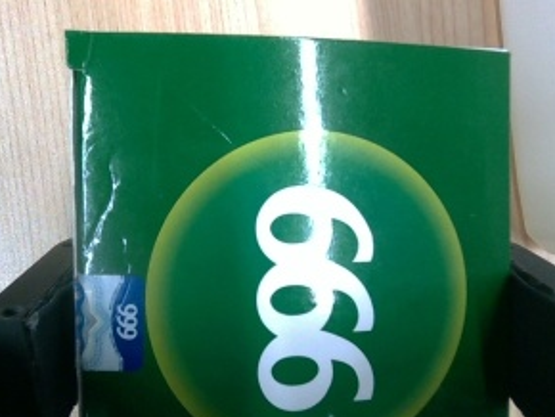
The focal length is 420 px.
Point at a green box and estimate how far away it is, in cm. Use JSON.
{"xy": [291, 159], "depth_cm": 6.0}
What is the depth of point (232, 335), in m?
0.06
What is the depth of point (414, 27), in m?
0.15
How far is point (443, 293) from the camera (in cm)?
6.3
